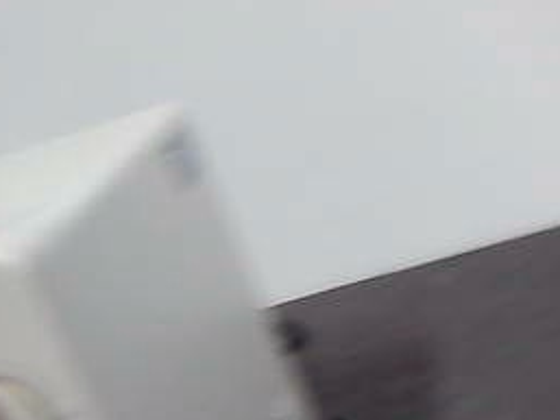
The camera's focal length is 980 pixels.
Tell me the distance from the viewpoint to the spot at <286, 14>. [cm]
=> 67.6
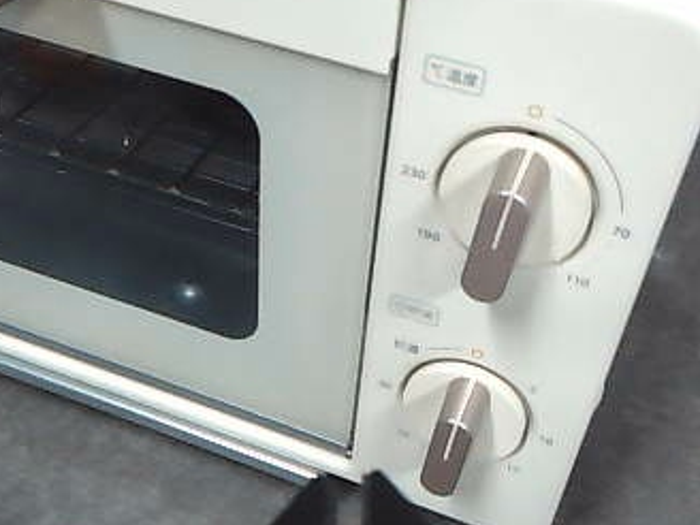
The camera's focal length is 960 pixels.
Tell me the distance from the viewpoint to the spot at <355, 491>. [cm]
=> 33.1
